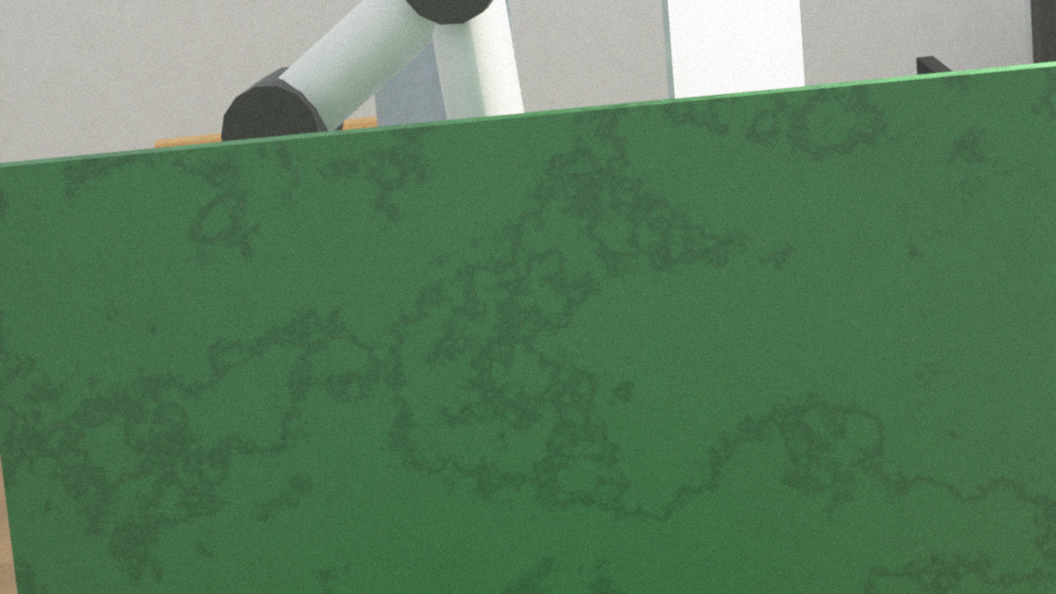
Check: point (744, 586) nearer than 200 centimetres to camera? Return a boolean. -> false
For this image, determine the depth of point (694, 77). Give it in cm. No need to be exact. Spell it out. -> three hundred twenty-one centimetres
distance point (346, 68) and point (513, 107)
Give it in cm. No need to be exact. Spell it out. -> sixteen centimetres
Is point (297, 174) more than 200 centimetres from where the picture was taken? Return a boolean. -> true
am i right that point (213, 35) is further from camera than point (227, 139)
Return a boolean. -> true
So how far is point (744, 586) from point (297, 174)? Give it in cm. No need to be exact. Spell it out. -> fifty-four centimetres
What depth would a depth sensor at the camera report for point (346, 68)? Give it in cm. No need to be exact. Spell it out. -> three hundred twenty centimetres
